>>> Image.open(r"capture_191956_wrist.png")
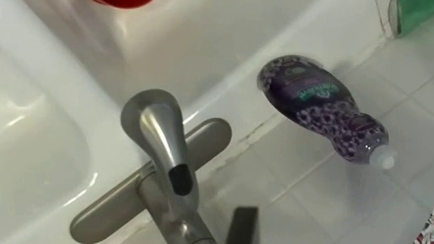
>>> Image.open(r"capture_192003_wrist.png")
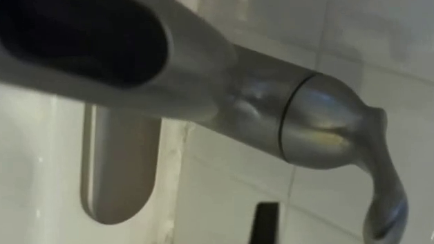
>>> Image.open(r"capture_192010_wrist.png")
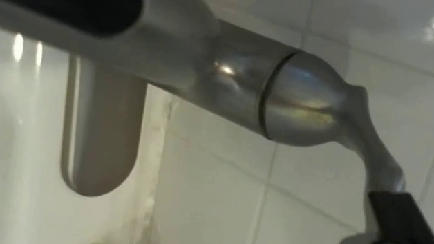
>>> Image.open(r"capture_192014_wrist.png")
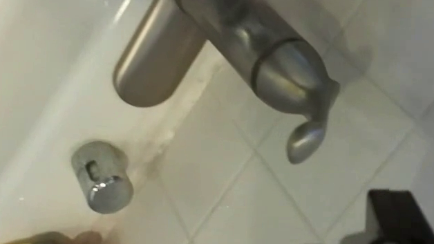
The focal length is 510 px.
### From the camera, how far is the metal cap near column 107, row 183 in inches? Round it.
19in

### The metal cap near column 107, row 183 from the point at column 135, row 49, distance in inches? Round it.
5in

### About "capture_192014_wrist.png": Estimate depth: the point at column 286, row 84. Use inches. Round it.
13in

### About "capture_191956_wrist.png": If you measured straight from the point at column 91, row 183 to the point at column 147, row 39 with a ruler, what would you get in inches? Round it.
10in

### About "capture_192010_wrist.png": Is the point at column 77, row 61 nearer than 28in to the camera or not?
yes

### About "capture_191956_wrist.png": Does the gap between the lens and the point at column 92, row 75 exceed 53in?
no

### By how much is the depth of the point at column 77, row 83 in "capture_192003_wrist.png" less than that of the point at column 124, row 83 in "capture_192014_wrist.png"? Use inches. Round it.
15in

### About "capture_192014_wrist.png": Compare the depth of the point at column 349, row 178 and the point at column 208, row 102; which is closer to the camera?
the point at column 349, row 178

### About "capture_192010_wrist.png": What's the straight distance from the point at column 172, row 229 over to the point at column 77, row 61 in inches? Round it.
7in

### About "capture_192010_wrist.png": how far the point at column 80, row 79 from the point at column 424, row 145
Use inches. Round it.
9in

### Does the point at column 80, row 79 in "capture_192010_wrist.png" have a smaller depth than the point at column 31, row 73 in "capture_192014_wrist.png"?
yes

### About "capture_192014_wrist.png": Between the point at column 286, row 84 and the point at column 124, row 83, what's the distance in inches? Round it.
8in

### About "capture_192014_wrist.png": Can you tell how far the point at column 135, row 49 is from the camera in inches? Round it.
19in

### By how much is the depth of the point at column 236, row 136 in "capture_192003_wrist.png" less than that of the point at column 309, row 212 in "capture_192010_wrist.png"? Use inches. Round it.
3in

